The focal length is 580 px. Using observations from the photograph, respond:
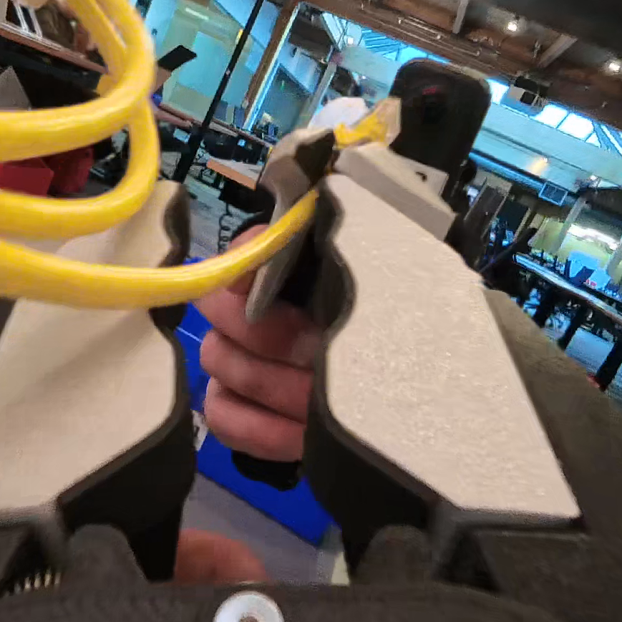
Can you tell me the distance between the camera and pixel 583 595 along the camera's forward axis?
62mm

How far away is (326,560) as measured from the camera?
18.09 inches

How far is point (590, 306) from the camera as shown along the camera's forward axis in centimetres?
528.4

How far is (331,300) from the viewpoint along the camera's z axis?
105 millimetres

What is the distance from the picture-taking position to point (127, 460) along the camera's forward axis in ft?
0.223

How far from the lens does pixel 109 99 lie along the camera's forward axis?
7.8 cm

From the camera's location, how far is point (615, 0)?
3.769m
